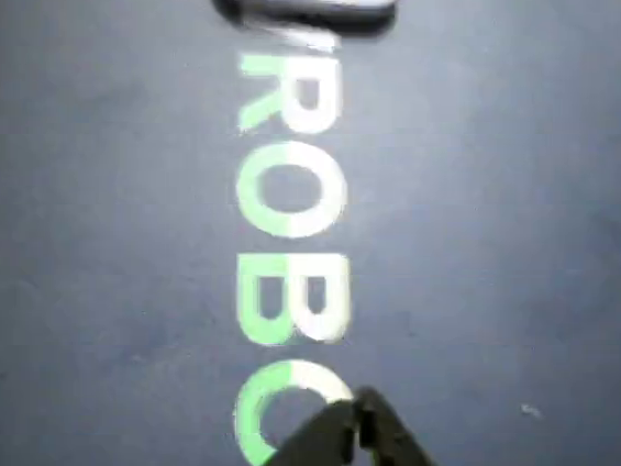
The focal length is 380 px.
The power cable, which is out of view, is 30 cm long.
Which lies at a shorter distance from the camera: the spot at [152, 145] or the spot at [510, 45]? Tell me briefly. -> Going with the spot at [152, 145].
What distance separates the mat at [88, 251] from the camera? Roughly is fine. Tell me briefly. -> About 126mm from the camera.
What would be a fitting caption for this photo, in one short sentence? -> A blurry close-up of a dark surface with large two-tone letters running down it.
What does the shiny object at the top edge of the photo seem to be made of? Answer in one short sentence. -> It seems to be made of smooth metal or glossy plastic, though it's too blurry to be sure.
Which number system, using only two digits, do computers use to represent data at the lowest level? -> Binary
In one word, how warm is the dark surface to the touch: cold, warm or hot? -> Unknown
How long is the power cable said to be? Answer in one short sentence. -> The power cable is said to be 30 cm long.
